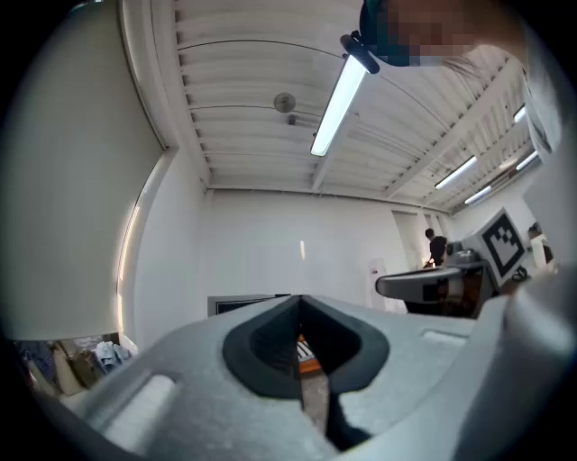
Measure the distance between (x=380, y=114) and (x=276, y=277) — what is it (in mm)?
2688

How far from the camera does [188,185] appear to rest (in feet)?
5.08

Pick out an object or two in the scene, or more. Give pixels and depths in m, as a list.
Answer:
- fridge [241,302]: 0.534 m

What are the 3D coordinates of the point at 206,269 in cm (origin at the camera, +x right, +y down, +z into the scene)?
(-129.7, 59.4, 173.2)

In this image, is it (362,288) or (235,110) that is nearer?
(235,110)

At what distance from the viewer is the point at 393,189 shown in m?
2.63

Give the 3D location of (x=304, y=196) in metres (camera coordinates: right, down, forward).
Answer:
(0.157, -0.619, 2.555)

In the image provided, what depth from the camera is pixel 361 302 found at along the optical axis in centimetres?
199.9

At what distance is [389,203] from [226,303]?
379.7 cm

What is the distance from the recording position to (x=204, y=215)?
1.98 m

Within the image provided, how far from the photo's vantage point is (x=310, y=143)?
176.2 centimetres

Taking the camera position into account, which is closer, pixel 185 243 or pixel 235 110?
pixel 235 110

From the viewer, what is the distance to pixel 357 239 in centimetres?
242.9

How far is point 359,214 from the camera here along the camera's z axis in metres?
2.67

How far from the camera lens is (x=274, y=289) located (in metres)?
1.85

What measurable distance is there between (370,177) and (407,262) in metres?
2.04

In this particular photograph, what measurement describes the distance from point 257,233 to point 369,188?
2579 millimetres

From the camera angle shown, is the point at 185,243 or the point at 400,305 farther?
the point at 400,305
